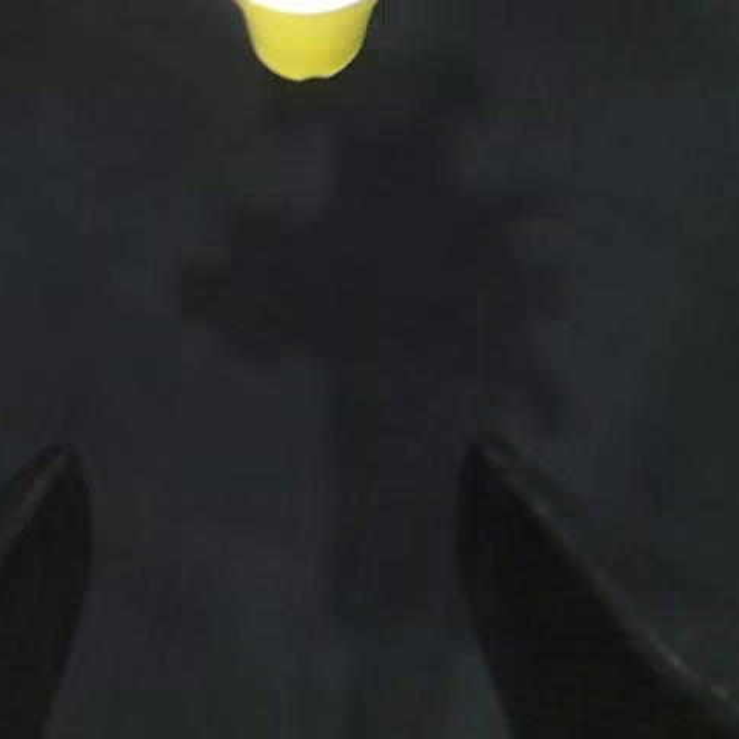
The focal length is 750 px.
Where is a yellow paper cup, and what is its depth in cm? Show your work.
Position in the image: (305, 39)
Endpoints: (251, 40), (362, 40)
Apparent span = 362 - 251 = 111 px
Physical span ≈ 4.0 cm
Distance = focal length × physical span / apparent span = 750 × 4.0 / 111 = 27.0 cm
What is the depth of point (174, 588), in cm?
28.3
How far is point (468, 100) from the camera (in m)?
0.287
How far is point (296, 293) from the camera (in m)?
0.288
